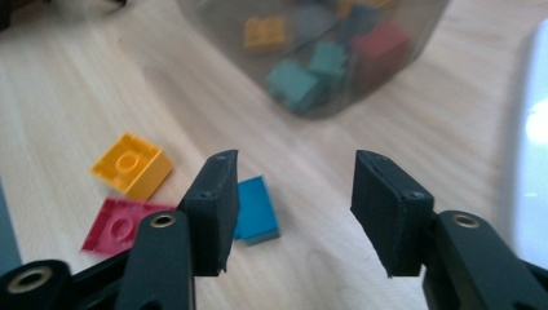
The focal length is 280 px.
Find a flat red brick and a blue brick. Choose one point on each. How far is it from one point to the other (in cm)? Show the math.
Flat red brick: at (119, 225), depth ≈ 15.4 cm
Blue brick: at (256, 211), depth ≈ 14.5 cm
Difference in the image plane ≈ 7.7 cm
Depth difference = 15.4 - 14.5 = 0.9 cm
Distance = √(difference in the image plane² + depth difference²) = √(7.7² + 0.9²) = 7.8 cm
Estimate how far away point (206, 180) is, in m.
0.080
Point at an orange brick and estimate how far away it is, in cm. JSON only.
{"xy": [132, 164], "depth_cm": 16.7}
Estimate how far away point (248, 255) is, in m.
0.148
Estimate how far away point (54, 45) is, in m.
0.272
